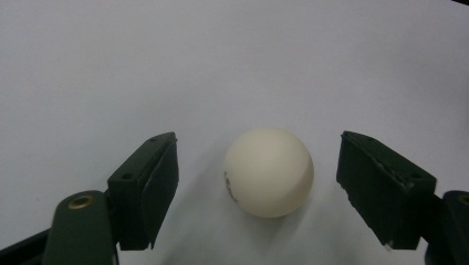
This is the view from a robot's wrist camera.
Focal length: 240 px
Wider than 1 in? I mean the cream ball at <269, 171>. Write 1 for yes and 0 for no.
1
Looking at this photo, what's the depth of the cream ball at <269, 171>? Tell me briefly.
Relative to the camera, the cream ball at <269, 171> sits at a depth of 3.7 in.
